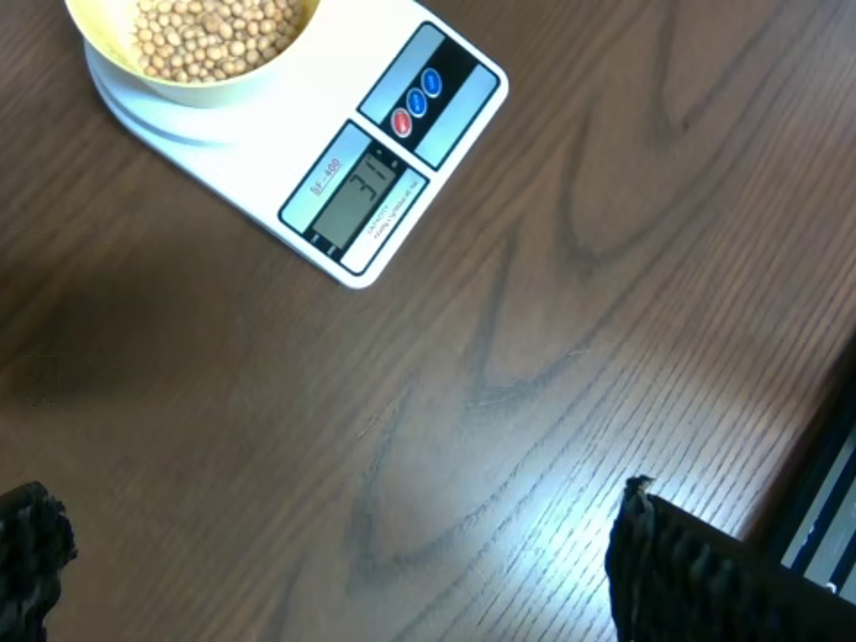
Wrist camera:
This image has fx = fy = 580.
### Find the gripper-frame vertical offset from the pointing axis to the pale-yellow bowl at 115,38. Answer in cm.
up: 7.3

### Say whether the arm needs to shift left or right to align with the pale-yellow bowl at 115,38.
left

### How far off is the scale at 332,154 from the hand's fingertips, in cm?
24.8

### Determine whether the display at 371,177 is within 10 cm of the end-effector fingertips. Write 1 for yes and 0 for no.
0

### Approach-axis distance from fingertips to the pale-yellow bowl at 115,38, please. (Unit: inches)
9.2

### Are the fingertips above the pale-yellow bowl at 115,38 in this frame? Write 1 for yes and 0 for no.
0

